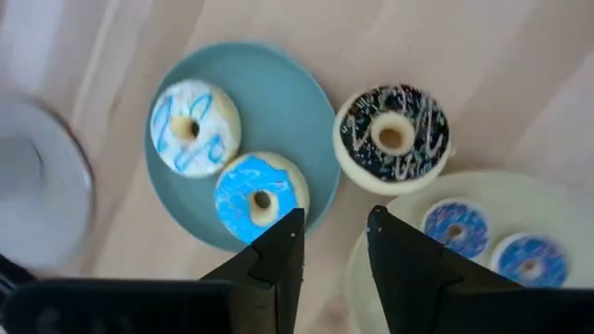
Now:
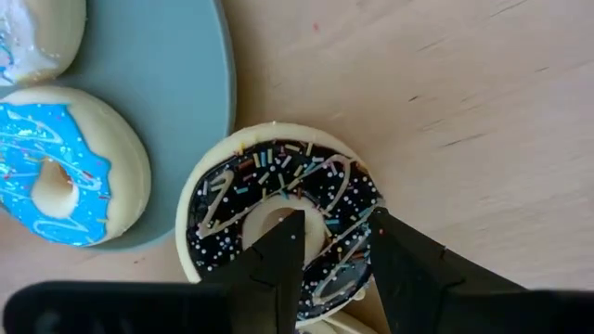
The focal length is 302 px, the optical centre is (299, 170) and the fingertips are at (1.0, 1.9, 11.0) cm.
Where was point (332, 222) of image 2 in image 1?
[410, 114]
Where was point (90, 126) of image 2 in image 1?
[270, 159]
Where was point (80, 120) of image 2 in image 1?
[264, 158]
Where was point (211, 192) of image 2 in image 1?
[349, 129]
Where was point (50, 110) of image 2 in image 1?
[248, 161]
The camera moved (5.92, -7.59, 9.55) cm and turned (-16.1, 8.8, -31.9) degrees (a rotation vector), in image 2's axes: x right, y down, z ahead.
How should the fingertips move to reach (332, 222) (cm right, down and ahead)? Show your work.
Same point in image 1: (410, 114)
Lens distortion: small
Without the rotation = (410, 114) rotated by (16.1, -8.8, 31.9) degrees = (403, 87)
Disparity in y = 87 - 222 = -135 px
Pixels from centre = 87 - 170 = -83 px
Depth = (focal length * move down - pixels from centre * move ahead) / disparity = (302 * (-7.59) - (-83) * 9.55) / (-135) = (-2292.18 - (-792.65)) / (-135) = -1499.53 / (-135) = 11.1 cm
Right of the camera = (x - centre x) * depth / focal length = (332 - 299) * 11.1 / 302 = 1.2 cm
Down from the camera = (y - centre y) * depth / focal length = (222 - 170) * 11.1 / 302 = 1.9 cm
Offset = (right, down, depth) - fingertips = (1.2, 1.9, 11.1) - (1.0, 1.9, 11.0) = (0.2, 0.0, 0.1) cm
Would closing now pinch that exact spot? yes
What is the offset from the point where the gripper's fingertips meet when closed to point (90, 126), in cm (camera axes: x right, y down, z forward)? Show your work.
Same point in image 1: (270, 159)
Lens distortion: small
Without the rotation = (270, 159) rotated by (16.1, -8.8, 31.9) degrees = (257, 45)
Disparity in x = 257 - 90 = 167 px
Pixels from centre = 257 - 299 = -42 px
Depth = (focal length * move right - pixels from centre * move ahead) / disparity = (302 * 5.92 - (-42) * 9.55) / 167 = (1787.84 - (-401.1)) / 167 = 2188.94 / 167 = 13.1 cm
Right of the camera = (x - centre x) * depth / focal length = (90 - 299) * 13.1 / 302 = -9.1 cm
Down from the camera = (y - centre y) * depth / focal length = (126 - 170) * 13.1 / 302 = -1.9 cm
Offset = (right, down, depth) - fingertips = (-9.1, -1.9, 13.1) - (1.0, 1.9, 11.0) = (-10.1, -3.8, 2.1) cm
Would closing now pinch that exact spot? no
